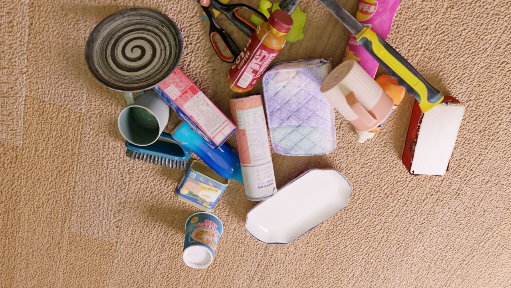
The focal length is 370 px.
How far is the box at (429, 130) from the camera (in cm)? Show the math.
Endpoints: (445, 95), (426, 175)
Real size ≈ 17.1 cm
Size in pixels = √((445 - 426)² + (175 - 95)²) = 82 px
Depth = focal length · real size / size in pixels = 370 · 17.1 / 82 = 77.2 cm
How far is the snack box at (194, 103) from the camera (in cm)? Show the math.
Endpoints: (165, 78), (226, 139)
Real size ≈ 16.9 cm
Size in pixels = √((226 - 165)² + (139 - 78)²) = 86 px
Depth = focal length · real size / size in pixels = 370 · 16.9 / 86 = 72.7 cm
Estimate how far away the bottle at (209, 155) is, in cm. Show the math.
Endpoints: (176, 128), (243, 181)
Real size ≈ 18.6 cm
Size in pixels = √((243 - 176)² + (181 - 128)²) = 85 px
Depth = focal length · real size / size in pixels = 370 · 18.6 / 85 = 81.0 cm
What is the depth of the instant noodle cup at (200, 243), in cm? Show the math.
Endpoints: (202, 211), (202, 268)
Real size ≈ 13.7 cm
Size in pixels = 268 - 211 = 57 px
Depth = focal length · real size / size in pixels = 370 · 13.7 / 57 = 88.9 cm
